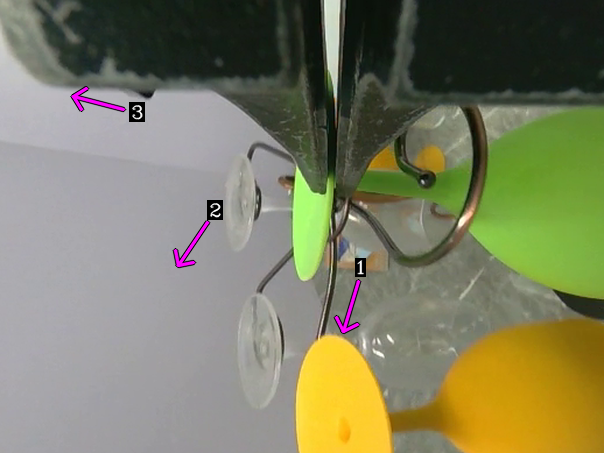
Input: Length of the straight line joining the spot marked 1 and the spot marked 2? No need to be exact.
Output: They're about 0.34 m apart.
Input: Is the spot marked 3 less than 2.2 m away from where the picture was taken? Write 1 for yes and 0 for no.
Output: 1
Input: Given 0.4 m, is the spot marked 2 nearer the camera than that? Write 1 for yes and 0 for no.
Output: 0
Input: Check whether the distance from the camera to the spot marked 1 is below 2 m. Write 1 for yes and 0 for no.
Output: 1
